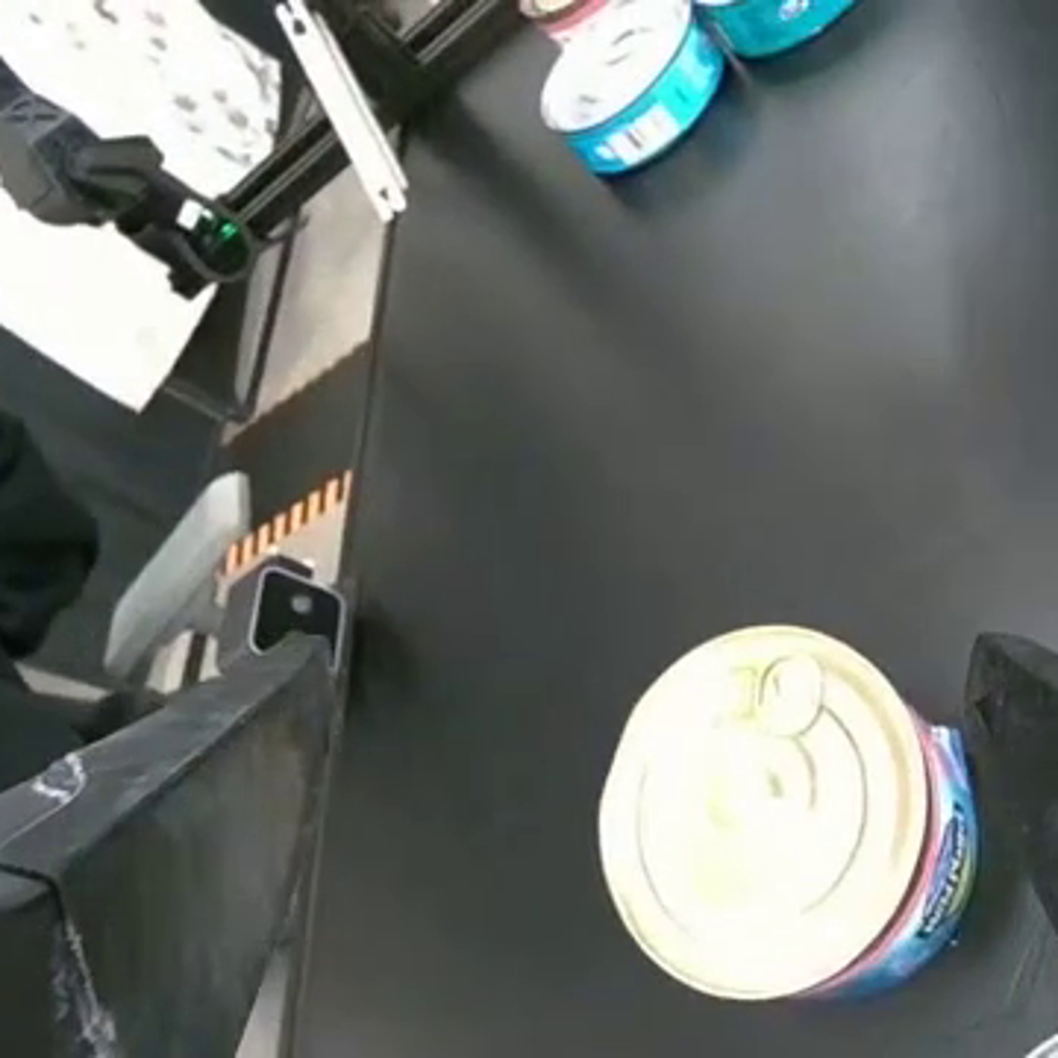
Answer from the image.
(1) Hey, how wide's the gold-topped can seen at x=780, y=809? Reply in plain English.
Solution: Approximately 0.088 m.
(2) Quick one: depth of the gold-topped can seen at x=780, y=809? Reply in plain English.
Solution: I'd say 0.217 m.
